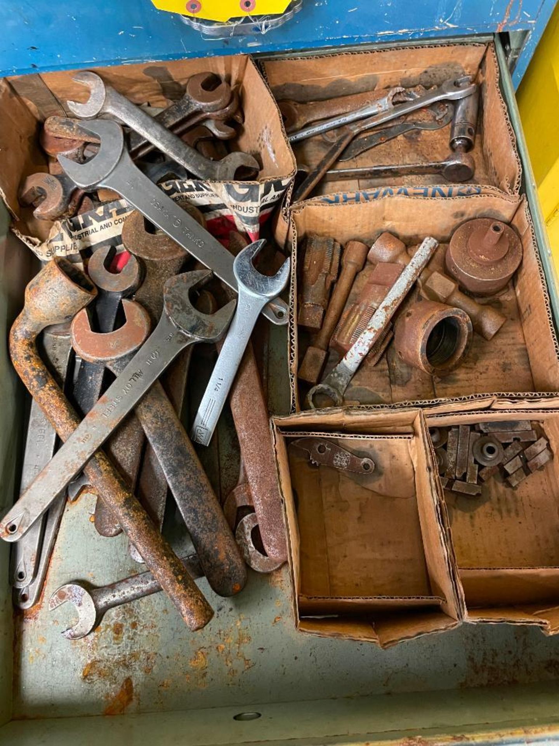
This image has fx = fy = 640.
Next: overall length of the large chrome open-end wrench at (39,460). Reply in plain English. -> 34.3 centimeters.
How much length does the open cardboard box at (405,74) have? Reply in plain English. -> Maybe 35.0 centimeters.
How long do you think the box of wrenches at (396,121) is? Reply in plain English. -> That's around 32.5 centimeters.
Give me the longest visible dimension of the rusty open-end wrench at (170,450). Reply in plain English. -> close to 37.8 centimeters
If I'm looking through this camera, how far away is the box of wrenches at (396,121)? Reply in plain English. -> Its depth is about 91.3 centimeters.
